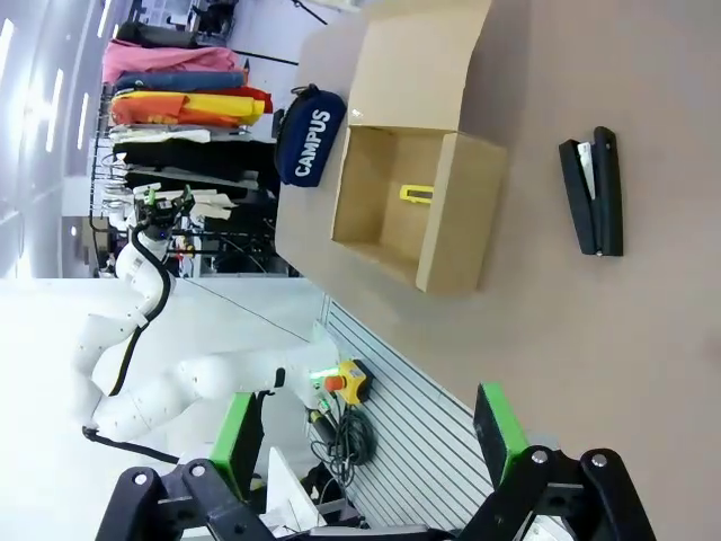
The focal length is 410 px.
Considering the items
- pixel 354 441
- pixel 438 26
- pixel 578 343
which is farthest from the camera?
pixel 354 441

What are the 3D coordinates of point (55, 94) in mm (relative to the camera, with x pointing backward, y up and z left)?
(-3490, 2169, 3590)

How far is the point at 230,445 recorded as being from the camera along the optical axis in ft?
0.348

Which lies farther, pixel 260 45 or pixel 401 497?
pixel 260 45

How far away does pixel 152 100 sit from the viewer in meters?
1.563

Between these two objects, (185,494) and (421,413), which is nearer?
(185,494)

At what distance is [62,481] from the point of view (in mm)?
1433

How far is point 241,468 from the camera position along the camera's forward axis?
0.355 feet

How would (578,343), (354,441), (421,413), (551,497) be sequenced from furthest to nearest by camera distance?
(354,441)
(421,413)
(578,343)
(551,497)

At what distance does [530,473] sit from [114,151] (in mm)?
2120

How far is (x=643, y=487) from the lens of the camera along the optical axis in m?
0.292

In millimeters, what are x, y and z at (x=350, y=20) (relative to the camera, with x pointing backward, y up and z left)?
(-743, 541, 22)

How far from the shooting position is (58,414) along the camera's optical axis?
1.474 m

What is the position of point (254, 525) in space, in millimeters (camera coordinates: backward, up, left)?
(-79, -56, 24)

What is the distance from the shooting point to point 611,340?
1.120ft

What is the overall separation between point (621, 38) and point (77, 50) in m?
6.061

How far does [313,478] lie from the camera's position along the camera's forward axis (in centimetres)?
171.8

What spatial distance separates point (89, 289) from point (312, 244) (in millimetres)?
1391

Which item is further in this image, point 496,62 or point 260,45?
point 260,45

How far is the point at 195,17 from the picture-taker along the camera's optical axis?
5.047 metres

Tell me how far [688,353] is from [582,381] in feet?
0.393

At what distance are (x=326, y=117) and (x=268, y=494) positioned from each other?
1285 mm

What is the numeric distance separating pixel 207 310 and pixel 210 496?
2.003 meters
